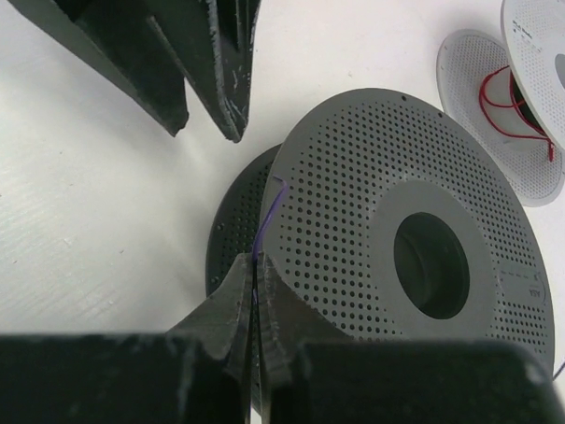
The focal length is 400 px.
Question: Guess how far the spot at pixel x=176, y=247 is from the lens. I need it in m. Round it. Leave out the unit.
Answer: 0.21

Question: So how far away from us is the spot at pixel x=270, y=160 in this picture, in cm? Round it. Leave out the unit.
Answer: 26

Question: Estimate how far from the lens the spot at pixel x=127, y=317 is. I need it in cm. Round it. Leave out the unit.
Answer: 19

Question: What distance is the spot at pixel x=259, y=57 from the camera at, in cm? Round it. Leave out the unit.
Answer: 28

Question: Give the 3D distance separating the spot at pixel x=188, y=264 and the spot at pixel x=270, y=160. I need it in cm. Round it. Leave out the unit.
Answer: 9

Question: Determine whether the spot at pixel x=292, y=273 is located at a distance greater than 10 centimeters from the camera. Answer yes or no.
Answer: yes

